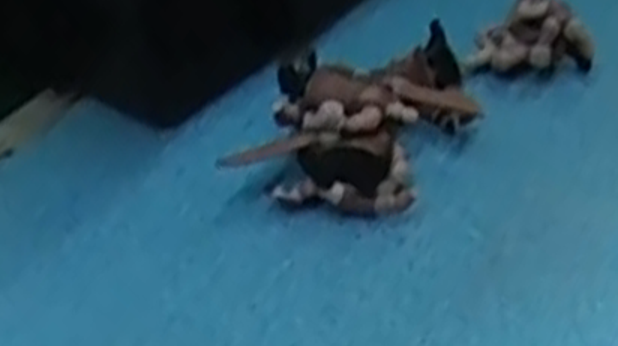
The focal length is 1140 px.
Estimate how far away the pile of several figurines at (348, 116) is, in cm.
50.4
